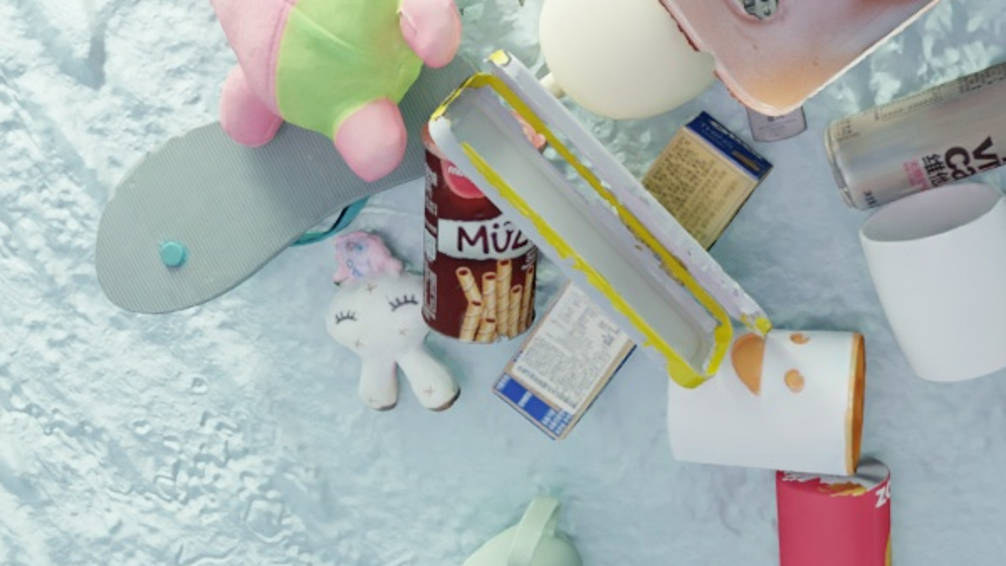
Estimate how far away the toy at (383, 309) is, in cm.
95.8
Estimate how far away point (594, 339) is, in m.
0.878
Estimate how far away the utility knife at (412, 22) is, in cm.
92.6
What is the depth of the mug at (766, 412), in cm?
89.3
